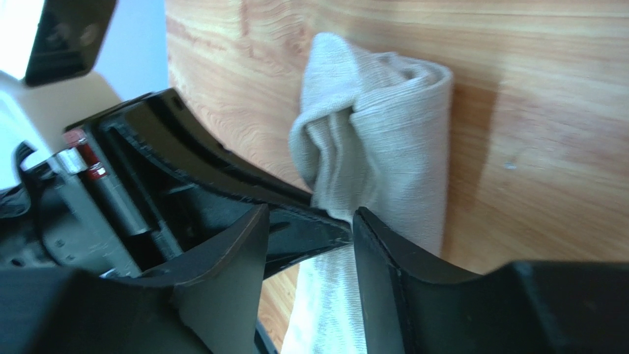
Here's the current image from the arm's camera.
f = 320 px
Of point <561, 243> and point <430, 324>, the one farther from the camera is point <561, 243>.
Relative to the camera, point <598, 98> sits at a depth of 8.7 cm.
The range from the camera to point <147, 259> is 13.8 cm.
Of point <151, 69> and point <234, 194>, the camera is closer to point <234, 194>.
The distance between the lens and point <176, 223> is 14.2 cm.
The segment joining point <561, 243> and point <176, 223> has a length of 14.6 cm.
